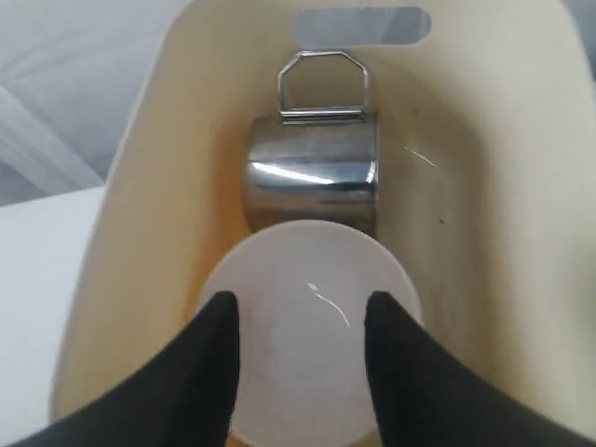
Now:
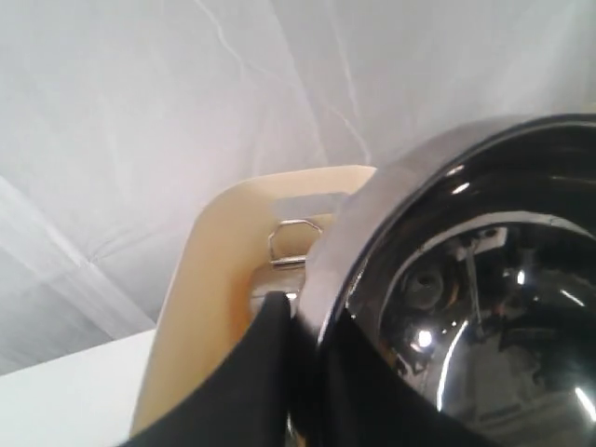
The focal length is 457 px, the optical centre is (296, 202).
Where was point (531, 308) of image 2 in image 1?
out of view
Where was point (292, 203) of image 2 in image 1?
[327, 19]
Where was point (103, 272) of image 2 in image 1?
[20, 100]
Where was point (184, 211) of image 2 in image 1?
[145, 18]
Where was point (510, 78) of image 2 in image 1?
out of view
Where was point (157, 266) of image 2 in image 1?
[102, 101]
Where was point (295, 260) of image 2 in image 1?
[318, 112]
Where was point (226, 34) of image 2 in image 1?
out of view
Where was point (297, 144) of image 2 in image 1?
out of view
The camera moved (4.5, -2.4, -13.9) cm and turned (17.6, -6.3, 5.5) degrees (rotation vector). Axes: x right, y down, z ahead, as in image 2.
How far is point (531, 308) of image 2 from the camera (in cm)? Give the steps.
Match in image 1: out of view, so can't triangulate
Depth by eye ≈ 14.4 cm
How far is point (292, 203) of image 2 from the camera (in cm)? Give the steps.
Match in image 1: (327, 19)
Lens distortion: small
With the camera's turn undone = (327, 19) rotated by (-17.6, 6.3, -5.5) degrees = (364, 163)
Parallax in x = 364 − 292 = 72 px
Pixels from centre = 364 − 296 = 68 px
Depth = (focal length × move right − pixels from centre × move ahead) / parallax = (457 × 4.5 − 68 × (-13.9)) / 72 = (2056.5 − (-945.2)) / 72 = 3001.7 / 72 = 41.7 cm
